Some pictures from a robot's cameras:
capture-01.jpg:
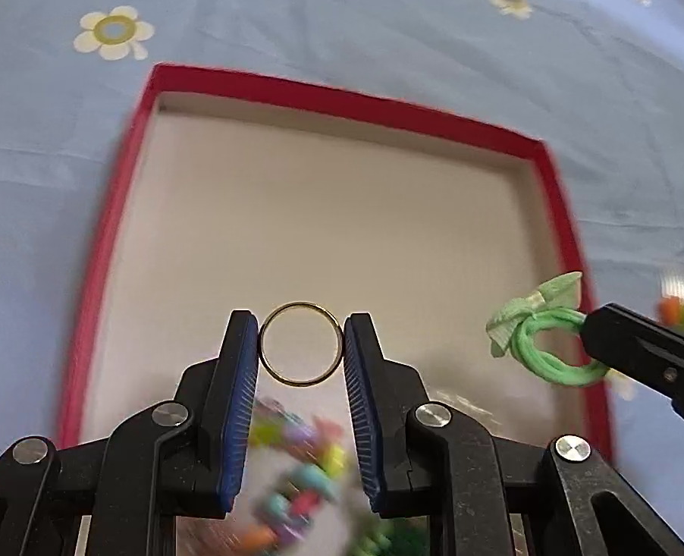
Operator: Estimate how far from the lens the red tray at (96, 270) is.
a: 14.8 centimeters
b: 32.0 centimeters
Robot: a
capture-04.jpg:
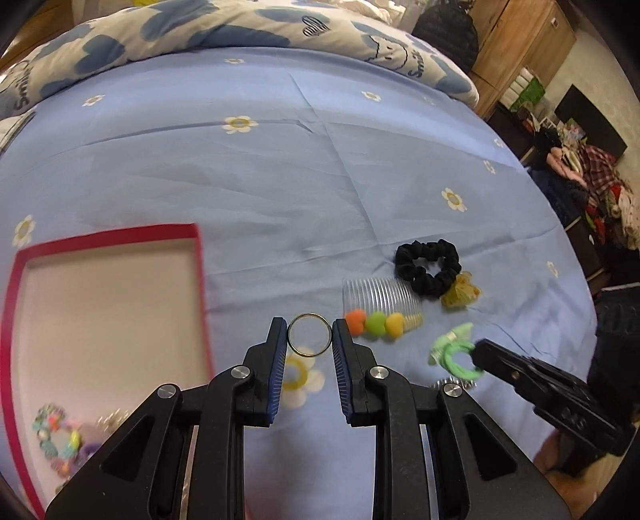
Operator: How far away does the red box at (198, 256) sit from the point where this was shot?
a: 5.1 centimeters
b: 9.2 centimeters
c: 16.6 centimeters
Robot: c
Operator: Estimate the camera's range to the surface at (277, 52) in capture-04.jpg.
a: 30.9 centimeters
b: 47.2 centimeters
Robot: b
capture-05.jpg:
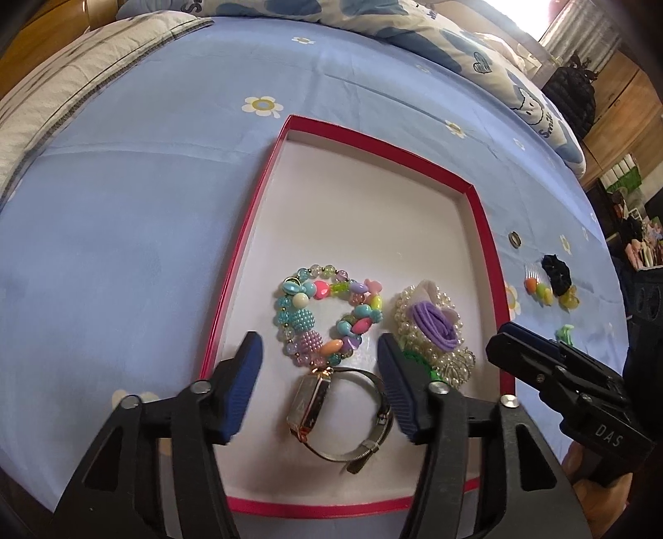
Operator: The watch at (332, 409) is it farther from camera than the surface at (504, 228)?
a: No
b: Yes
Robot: a
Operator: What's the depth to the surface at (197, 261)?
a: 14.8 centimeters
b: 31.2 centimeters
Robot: a
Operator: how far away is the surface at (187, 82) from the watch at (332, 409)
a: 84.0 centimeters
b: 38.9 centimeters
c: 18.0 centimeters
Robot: b
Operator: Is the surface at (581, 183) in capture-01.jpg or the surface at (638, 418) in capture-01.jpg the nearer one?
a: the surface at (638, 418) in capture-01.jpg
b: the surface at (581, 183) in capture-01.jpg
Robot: a
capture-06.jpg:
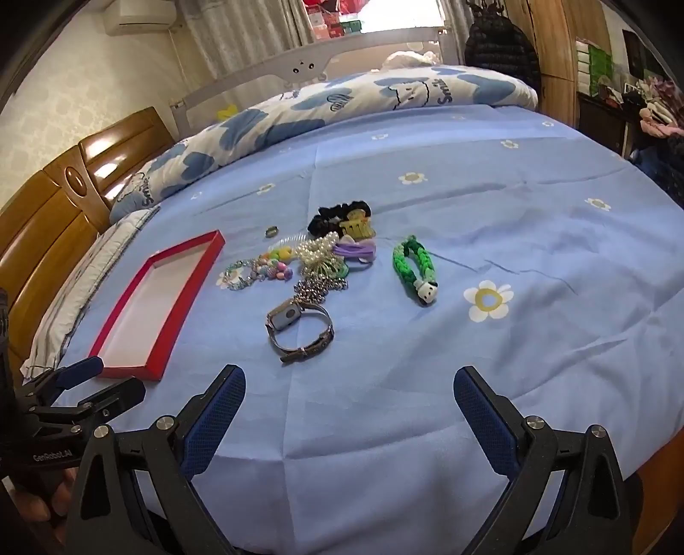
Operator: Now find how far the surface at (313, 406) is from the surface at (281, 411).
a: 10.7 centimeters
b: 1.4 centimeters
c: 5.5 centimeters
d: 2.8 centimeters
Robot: d
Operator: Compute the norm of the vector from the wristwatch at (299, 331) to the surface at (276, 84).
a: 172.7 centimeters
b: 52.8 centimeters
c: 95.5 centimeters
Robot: a
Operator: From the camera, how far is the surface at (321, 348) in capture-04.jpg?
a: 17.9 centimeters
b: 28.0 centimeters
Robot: a
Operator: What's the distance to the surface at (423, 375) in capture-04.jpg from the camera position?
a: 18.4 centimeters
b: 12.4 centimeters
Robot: a
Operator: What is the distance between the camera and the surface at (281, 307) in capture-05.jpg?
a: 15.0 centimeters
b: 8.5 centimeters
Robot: a
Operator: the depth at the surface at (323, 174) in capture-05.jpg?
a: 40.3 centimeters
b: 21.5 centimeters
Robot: b
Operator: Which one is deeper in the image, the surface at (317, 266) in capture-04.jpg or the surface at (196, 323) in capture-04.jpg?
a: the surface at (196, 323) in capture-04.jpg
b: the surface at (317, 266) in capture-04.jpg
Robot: b
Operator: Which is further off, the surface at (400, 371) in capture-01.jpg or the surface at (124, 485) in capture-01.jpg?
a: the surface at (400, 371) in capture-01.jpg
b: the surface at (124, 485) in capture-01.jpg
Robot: a
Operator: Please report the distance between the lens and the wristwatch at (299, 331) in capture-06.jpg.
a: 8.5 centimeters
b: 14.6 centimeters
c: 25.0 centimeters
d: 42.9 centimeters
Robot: c
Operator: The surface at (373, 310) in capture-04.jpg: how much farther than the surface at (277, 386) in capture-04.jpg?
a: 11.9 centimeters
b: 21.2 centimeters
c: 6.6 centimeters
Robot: a
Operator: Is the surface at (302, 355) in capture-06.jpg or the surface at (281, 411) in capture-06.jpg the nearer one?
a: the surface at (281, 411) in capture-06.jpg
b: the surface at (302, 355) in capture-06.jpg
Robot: a
